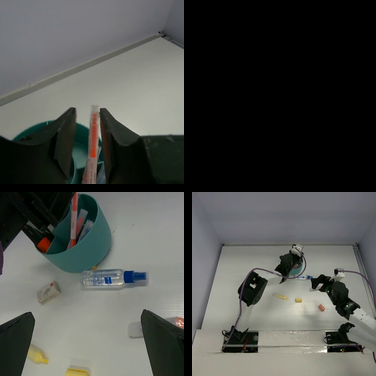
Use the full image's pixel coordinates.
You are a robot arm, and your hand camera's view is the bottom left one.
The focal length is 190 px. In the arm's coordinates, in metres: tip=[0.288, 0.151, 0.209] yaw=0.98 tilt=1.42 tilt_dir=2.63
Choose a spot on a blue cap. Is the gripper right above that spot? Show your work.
Blue cap: at (129, 276)
Going straight down, the gripper lands at: (144, 357)
Error right in the picture ~ 0.000 m
Error up in the picture ~ 0.133 m
Picture right, in the arm's axes = (cos(yaw), sin(yaw)) = (cos(0.98), sin(0.98)) = (0.557, 0.830)
Picture up, in the arm's axes = (-sin(yaw), cos(yaw)) = (-0.830, 0.557)
Move = error right * picture right + error up * picture up = 0.000 * (0.557, 0.830) + 0.133 * (-0.830, 0.557) = (-0.110, 0.074) m
New position = tip + move = (0.288, 0.151) + (-0.110, 0.074) = (0.178, 0.225) m
Distance to move = sqrt((-0.110)**2 + 0.074**2) = 0.133 m
Lined up (within 0.02 m)? 0.133 >= 0.02, so no
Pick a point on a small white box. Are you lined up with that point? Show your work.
Small white box: at (48, 292)
Going straight down, the gripper lands at: (144, 357)
Error right in the picture ~ -0.185 m
Error up in the picture ~ 0.152 m
Picture right, in the arm's axes = (cos(yaw), sin(yaw)) = (cos(0.98), sin(0.98)) = (0.557, 0.830)
Picture up, in the arm's axes = (-sin(yaw), cos(yaw)) = (-0.830, 0.557)
Move = error right * picture right + error up * picture up = -0.185 * (0.557, 0.830) + 0.152 * (-0.830, 0.557) = (-0.229, -0.069) m
New position = tip + move = (0.288, 0.151) + (-0.229, -0.069) = (0.059, 0.082) m
Distance to move = sqrt((-0.229)**2 + (-0.069)**2) = 0.239 m
Lined up (within 0.02 m)? 0.239 >= 0.02, so no
